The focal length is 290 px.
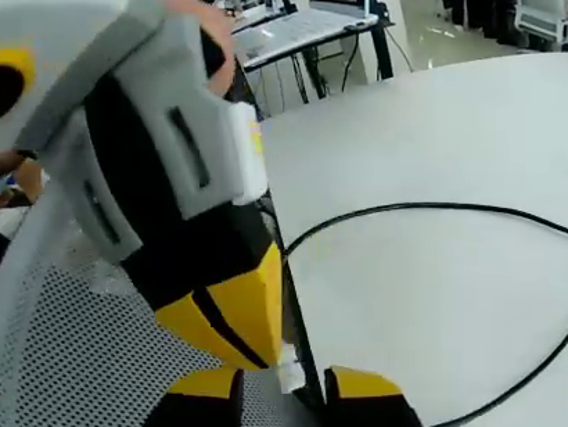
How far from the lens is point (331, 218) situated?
35.0 cm

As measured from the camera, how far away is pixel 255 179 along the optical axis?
3.27 inches

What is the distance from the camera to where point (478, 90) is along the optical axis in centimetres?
44.8

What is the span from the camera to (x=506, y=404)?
0.149 m

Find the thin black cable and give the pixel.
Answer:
(509, 211)

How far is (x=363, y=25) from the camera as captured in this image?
439 mm

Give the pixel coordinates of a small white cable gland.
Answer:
[291,375]

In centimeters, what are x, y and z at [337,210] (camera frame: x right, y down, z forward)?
(6.5, -0.5, 35.5)

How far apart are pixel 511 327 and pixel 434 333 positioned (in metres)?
0.079

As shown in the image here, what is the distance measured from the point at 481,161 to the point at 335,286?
0.877 ft

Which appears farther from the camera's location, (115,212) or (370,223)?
(370,223)

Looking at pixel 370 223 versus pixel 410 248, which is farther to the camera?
pixel 370 223

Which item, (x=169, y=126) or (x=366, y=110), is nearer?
(x=169, y=126)

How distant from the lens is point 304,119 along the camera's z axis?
0.535m

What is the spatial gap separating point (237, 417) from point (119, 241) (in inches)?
2.85

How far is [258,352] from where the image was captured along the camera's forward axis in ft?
0.316

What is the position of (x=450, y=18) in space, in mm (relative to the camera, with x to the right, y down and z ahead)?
(2447, -3007, 3153)

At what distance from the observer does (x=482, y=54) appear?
2.319 meters

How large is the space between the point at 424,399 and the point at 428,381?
0.016 meters
